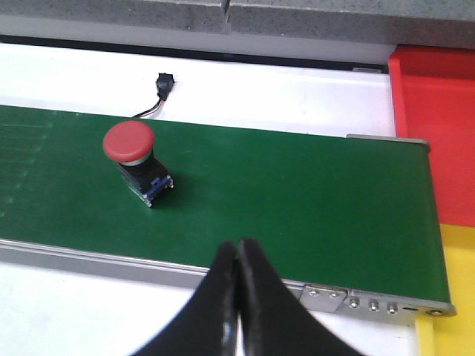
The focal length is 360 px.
Question: I need to line up with the red button. How far sideways? A rough figure will do.
Answer: 80 millimetres to the left

Question: Would a 100 millimetres advance of the TCP along its approach vector fall short of the green conveyor belt?
Answer: yep

Question: Distance the end effector must still advance to draw even with the red button? A rough figure will do.
Answer: 152 millimetres

Question: which way to nudge the arm for the green conveyor belt, left or right
Answer: right

